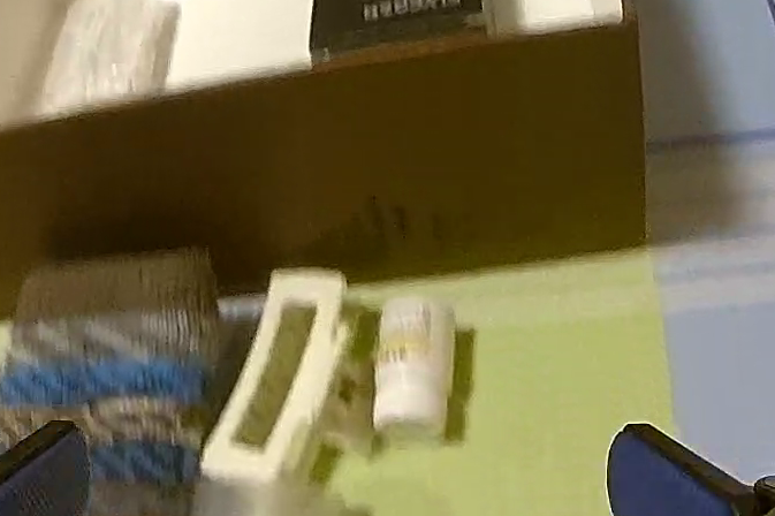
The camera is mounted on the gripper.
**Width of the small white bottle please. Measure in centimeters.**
3 cm

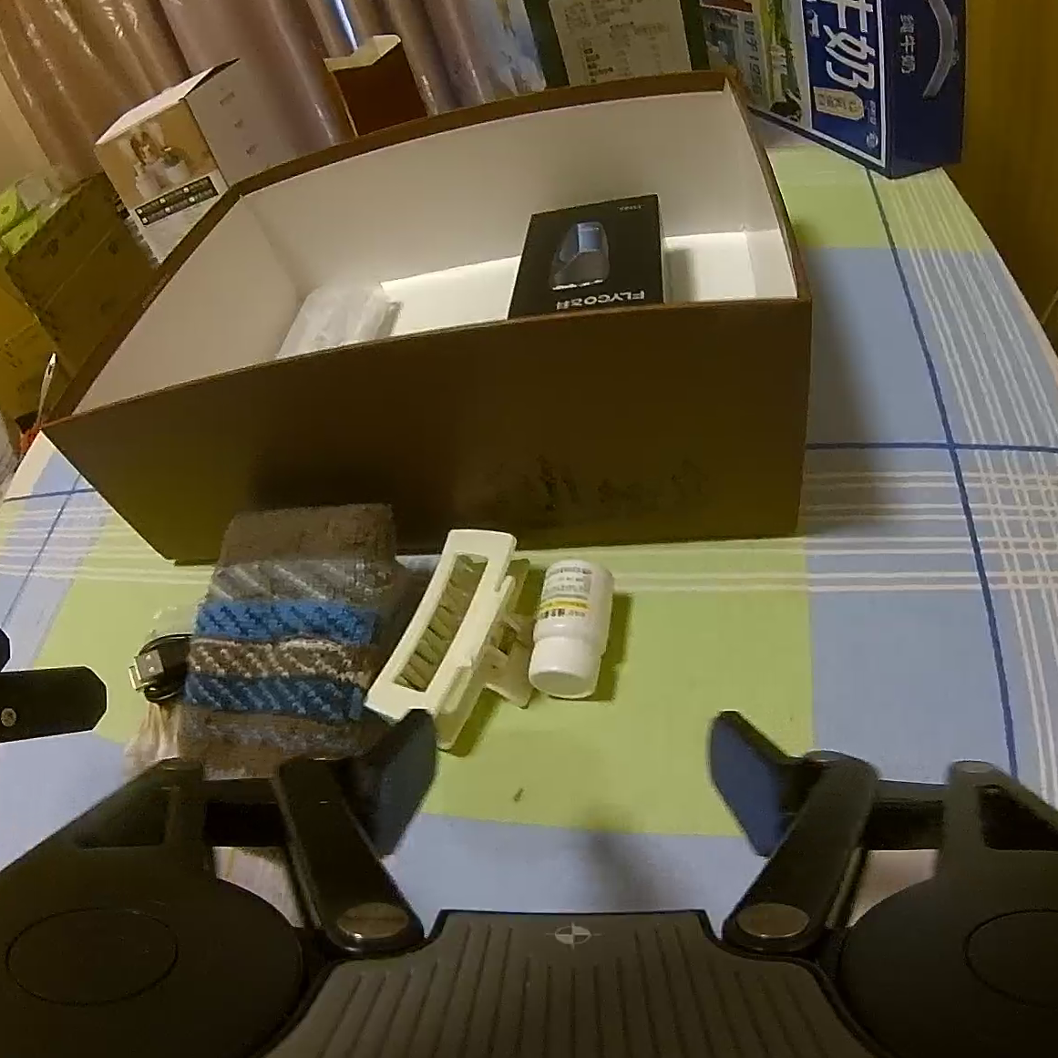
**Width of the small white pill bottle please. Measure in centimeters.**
3 cm

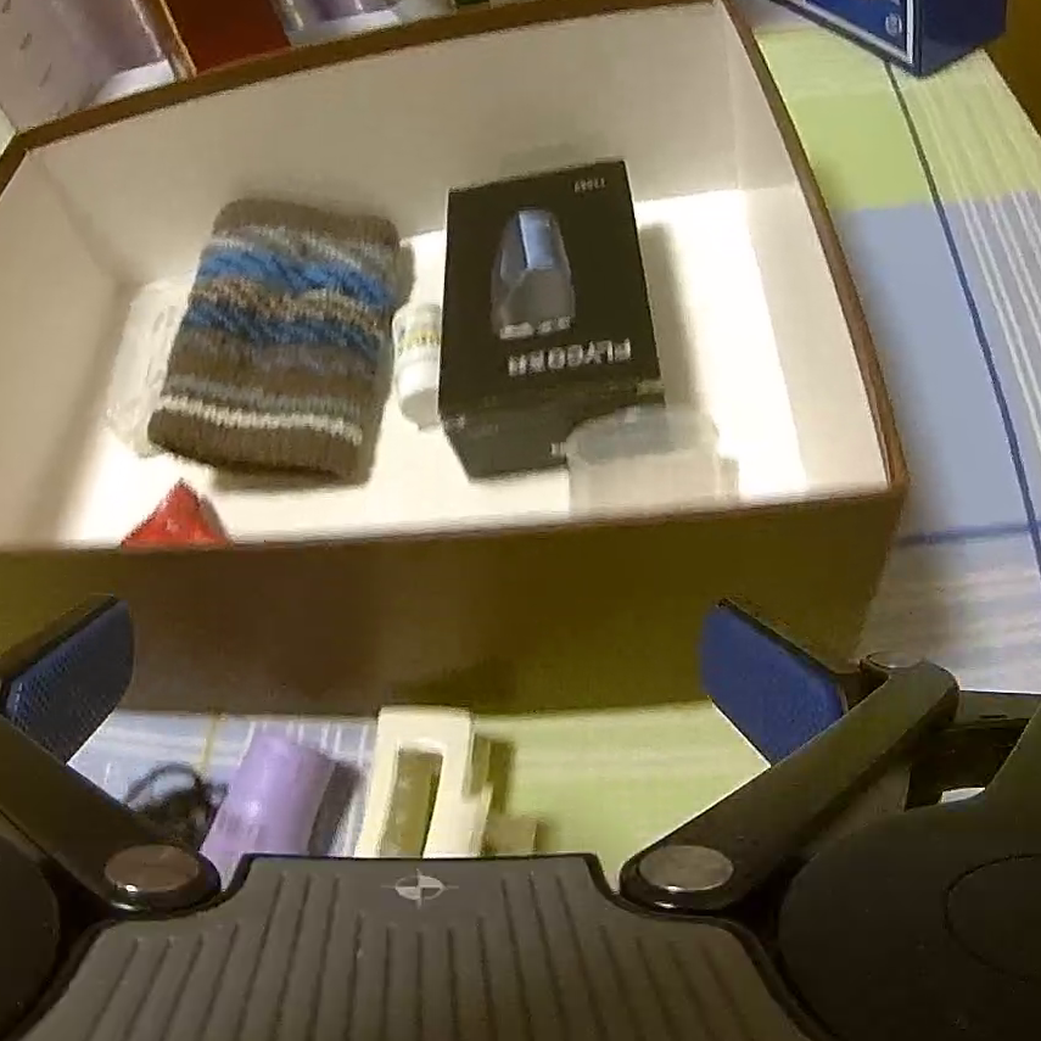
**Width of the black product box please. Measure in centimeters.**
8 cm

